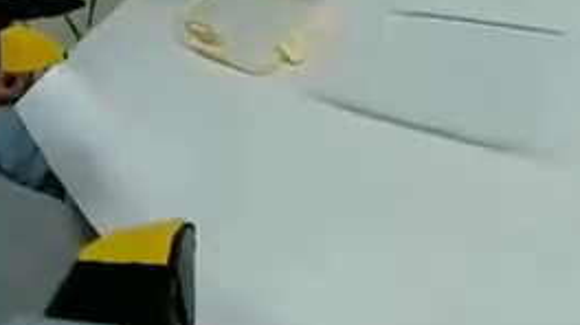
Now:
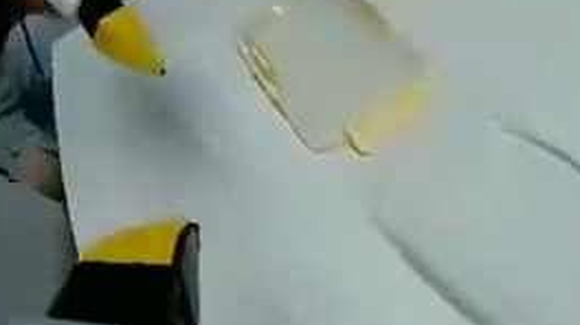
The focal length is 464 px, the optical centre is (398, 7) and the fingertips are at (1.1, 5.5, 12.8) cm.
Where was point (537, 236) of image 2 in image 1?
[442, 65]
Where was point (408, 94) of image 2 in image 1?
[319, 17]
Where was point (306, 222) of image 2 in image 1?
[267, 117]
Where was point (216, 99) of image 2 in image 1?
[171, 74]
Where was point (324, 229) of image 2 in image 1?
[282, 116]
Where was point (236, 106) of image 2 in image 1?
[187, 72]
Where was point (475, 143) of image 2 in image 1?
[378, 30]
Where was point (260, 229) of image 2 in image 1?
[233, 135]
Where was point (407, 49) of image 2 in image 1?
out of view
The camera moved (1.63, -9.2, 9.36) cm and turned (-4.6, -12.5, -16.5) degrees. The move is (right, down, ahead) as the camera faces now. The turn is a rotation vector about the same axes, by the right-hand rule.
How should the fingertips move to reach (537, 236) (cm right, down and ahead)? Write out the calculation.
Same point in image 1: (442, 65)
Lens distortion: too large to triangulate
Depth ≈ 22.1 cm
Right of the camera ≈ 7.5 cm
Down from the camera ≈ 12.3 cm
From the fingertips = (right, down, depth) - fingertips = (7.5, 12.3, 22.1) - (1.1, 5.5, 12.8) = (6.4, 6.8, 9.3) cm
Would the fingertips close on that exact spot? no
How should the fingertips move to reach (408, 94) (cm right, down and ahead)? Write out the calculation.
Same point in image 1: (319, 17)
Lens distortion: small
With the camera's turn undone = (319, 17) rotated by (4.6, 12.5, 16.5) degrees = (425, -28)
Shift in y = -28 - 94 = -122 px
Pixels from centre = -28 - 7 = -35 px
Depth = (focal length * move down - pixels from centre * move ahead) / shift = (464 * (-9.2) - (-35) * 9.36) / (-122) = (-4268.8 - (-327.6)) / (-122) = -3941.2 / (-122) = 32.3 cm
Right of the camera = (x - centre x) * depth / focal length = (408 - 398) * 32.3 / 464 = 0.7 cm
Down from the camera = (y - centre y) * depth / focal length = (94 - 7) * 32.3 / 464 = 6.1 cm
From the fingertips = (right, down, depth) - fingertips = (0.7, 6.1, 32.3) - (1.1, 5.5, 12.8) = (-0.4, 0.6, 19.5) cm
Would the fingertips close on that exact spot? no
